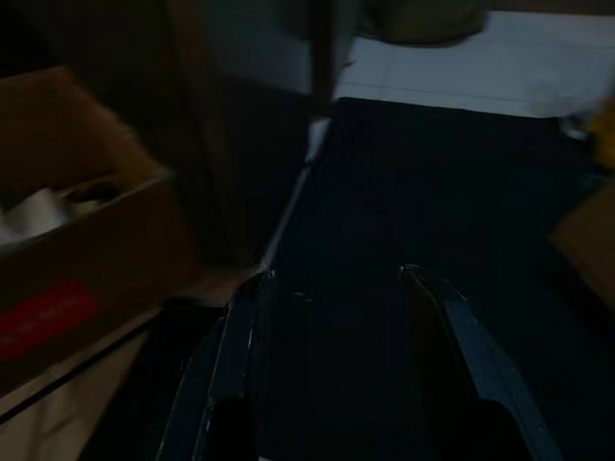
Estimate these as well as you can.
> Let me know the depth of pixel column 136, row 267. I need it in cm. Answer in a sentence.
The distance between the camera and pixel column 136, row 267 comes out to 46.4cm.
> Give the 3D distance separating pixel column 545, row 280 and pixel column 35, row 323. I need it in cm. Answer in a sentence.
The segment joining pixel column 545, row 280 and pixel column 35, row 323 has a length of 100.4cm.
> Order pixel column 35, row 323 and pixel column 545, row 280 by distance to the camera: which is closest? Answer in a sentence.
Looking at pixel column 35, row 323 and pixel column 545, row 280, the camera sits closer to pixel column 35, row 323.
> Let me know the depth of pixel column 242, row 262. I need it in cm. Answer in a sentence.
Along the camera's viewing axis, pixel column 242, row 262 is 96.6cm out.
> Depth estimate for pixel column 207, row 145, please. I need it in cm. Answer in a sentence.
The camera sees pixel column 207, row 145 at a depth of 72.9cm.
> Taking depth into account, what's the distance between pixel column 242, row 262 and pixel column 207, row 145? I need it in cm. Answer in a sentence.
The distance separating pixel column 242, row 262 and pixel column 207, row 145 is roughly 33.3cm.
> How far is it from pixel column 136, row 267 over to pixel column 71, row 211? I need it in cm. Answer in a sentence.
The distance of pixel column 136, row 267 from pixel column 71, row 211 is about 16.6cm.
